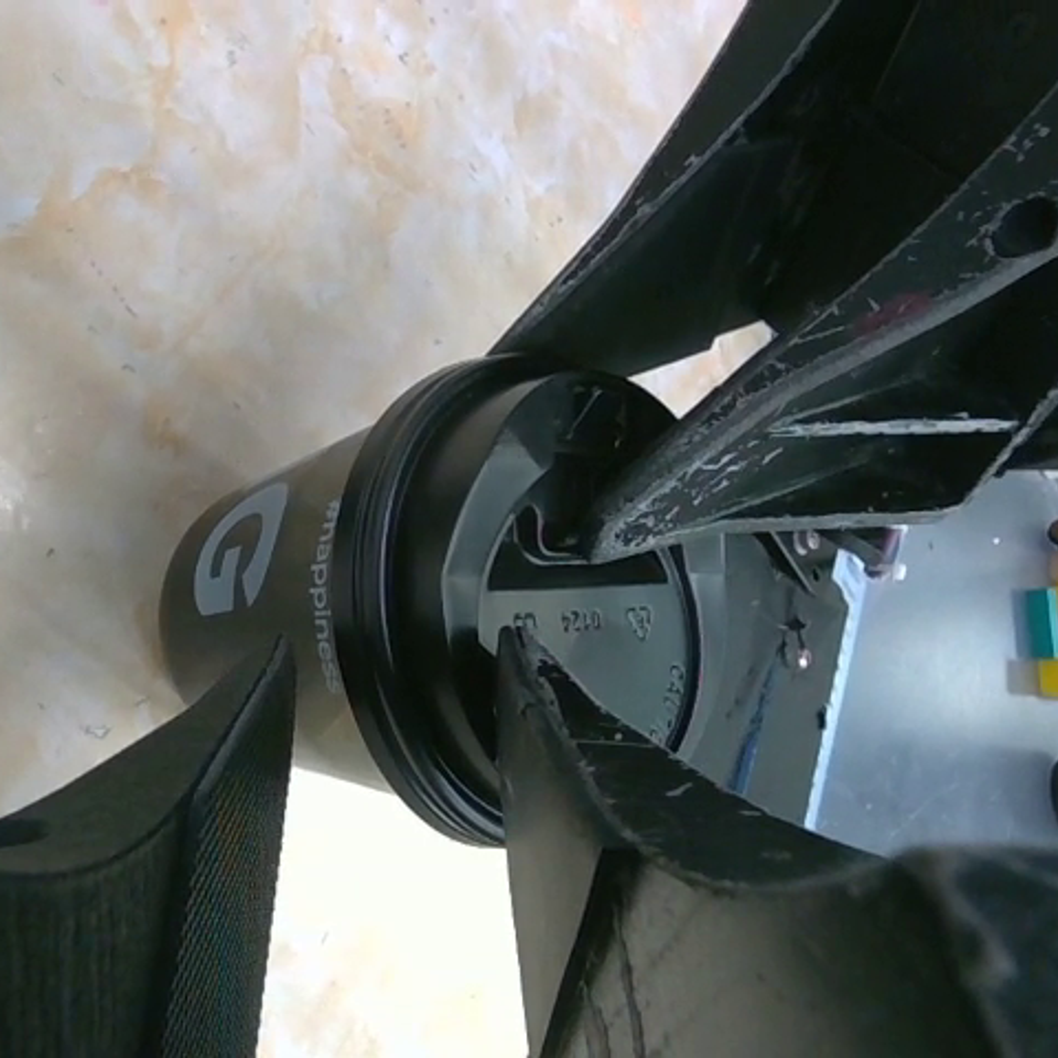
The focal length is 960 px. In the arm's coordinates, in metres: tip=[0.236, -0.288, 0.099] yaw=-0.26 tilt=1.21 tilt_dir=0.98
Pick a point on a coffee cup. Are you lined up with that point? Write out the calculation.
Coffee cup: at (292, 574)
Where the gripper would land, going straight down: (392, 652)
Gap right in the picture ≈ -0.008 m
Gap up in the picture ≈ 0.013 m
Picture right, in the arm's axes = (cos(yaw), sin(yaw)) = (cos(-0.26), sin(-0.26)) = (0.966, -0.257)
Picture up, in the arm's axes = (-sin(yaw), cos(yaw)) = (0.257, 0.966)
Move = gap right × picture right + gap up × picture up = -0.008 × (0.966, -0.257) + 0.013 × (0.257, 0.966) = (-0.004, 0.015) m
Goal = tip + move = (0.236, -0.288) + (-0.004, 0.015) = (0.232, -0.273) m
Distance to move = √((-0.004)² + 0.015²) = 0.016 m
Lined up (within 0.02 m)? 0.016 < 0.02, so yes
